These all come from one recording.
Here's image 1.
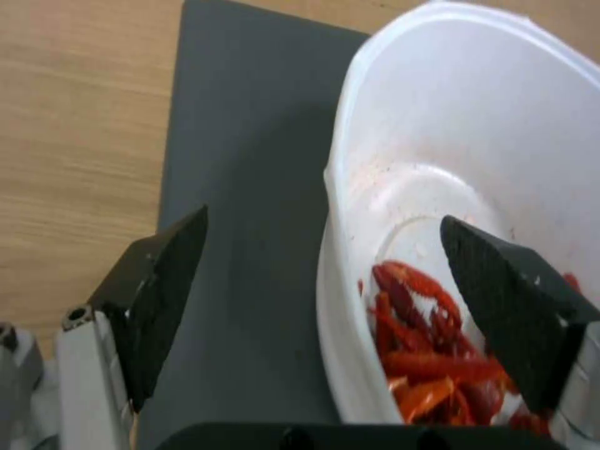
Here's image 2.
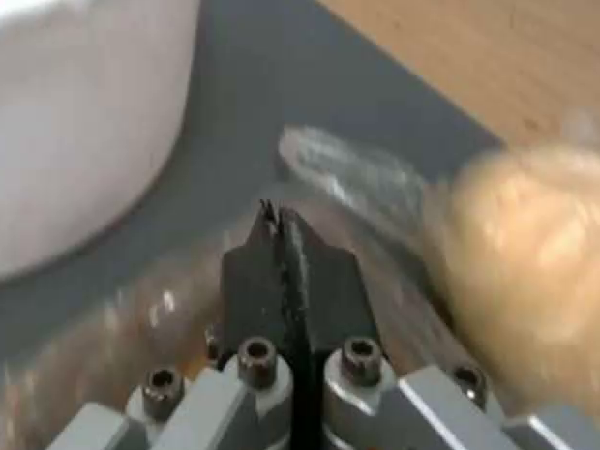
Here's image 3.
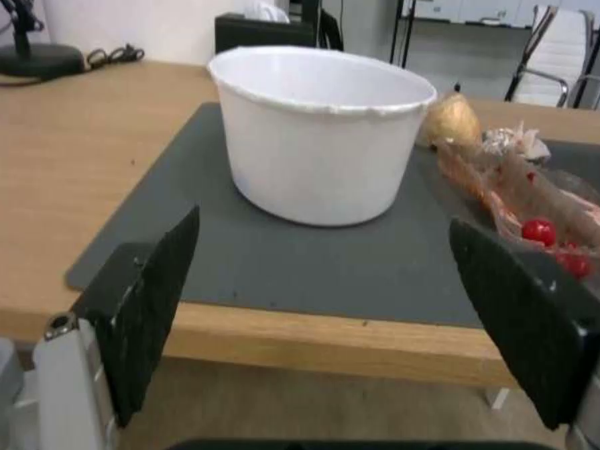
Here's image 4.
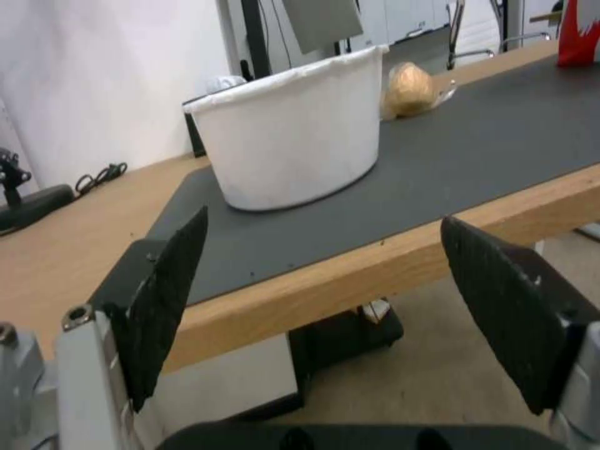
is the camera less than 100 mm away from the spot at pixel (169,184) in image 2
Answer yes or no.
No.
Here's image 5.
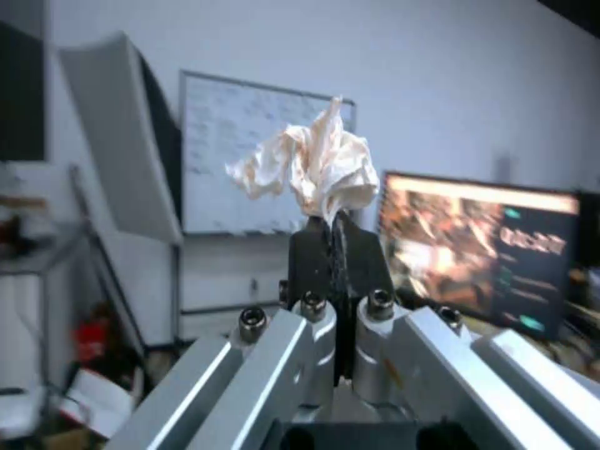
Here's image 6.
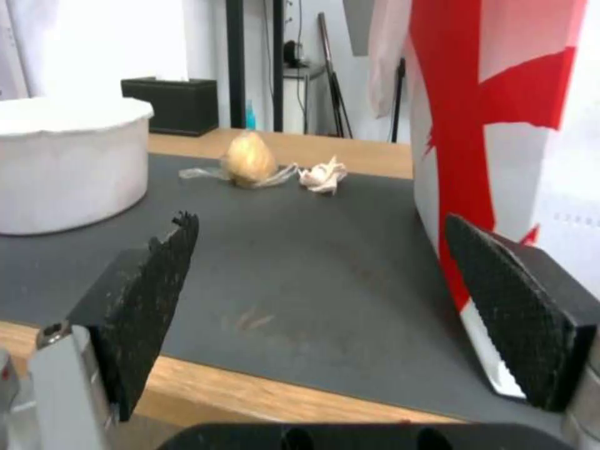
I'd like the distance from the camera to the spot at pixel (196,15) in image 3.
Around 755 mm.
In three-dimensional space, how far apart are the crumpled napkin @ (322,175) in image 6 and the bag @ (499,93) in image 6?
~320 mm
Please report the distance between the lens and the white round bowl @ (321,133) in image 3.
I'd estimate 254 mm.
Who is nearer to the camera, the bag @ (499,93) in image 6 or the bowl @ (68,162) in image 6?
The bag is the nearer one.
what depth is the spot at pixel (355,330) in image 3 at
It's about 225 mm away.
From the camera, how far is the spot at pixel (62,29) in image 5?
About 2135 mm.
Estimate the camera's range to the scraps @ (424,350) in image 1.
Looks like 164 mm.
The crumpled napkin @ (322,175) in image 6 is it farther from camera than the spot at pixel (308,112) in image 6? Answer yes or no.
No.
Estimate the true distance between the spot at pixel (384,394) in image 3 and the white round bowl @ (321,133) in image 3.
Roughly 1028 mm in a straight line.
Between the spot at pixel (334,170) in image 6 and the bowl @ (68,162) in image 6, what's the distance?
They're about 351 mm apart.
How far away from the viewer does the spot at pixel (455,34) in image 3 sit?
About 2841 mm.
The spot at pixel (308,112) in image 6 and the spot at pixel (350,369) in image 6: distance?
That's roughly 1929 mm.
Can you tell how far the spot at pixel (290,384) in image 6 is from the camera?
216 mm or so.
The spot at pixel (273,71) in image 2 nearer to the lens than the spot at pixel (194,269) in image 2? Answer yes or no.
No.
